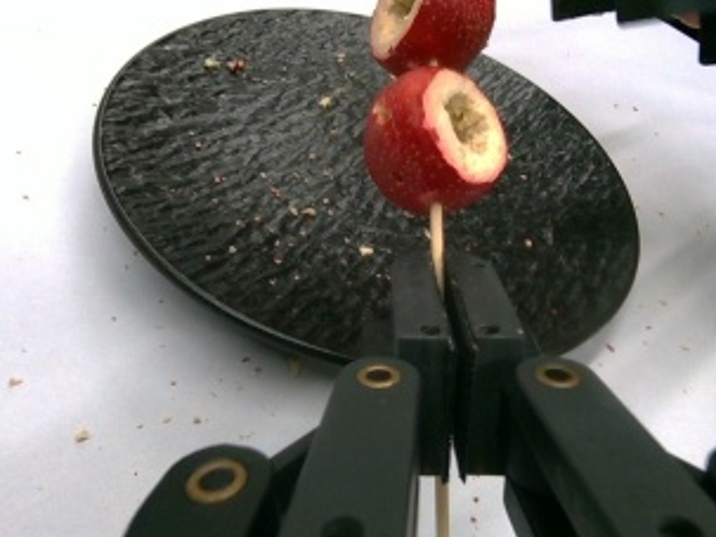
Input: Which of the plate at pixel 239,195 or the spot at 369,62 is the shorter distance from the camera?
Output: The plate at pixel 239,195 is closer.
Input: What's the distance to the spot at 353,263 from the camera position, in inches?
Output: About 6.7 inches.
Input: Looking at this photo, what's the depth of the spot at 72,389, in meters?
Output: Around 0.138 meters.
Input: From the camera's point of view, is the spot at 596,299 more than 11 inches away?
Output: No
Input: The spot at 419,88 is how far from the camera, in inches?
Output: Roughly 3.4 inches.
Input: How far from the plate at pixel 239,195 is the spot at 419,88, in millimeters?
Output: That's roughly 108 millimeters.
